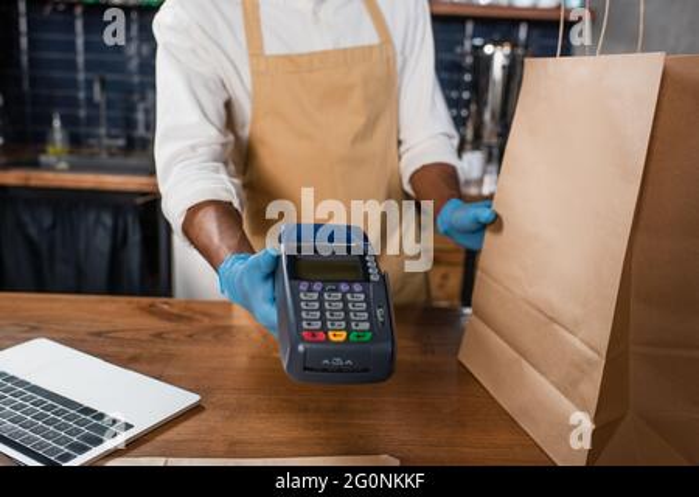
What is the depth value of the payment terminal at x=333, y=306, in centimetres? about 122.9 centimetres
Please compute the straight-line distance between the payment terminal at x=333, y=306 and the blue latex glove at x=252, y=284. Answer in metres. about 0.146 metres
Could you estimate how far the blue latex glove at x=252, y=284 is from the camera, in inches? about 52.3 inches
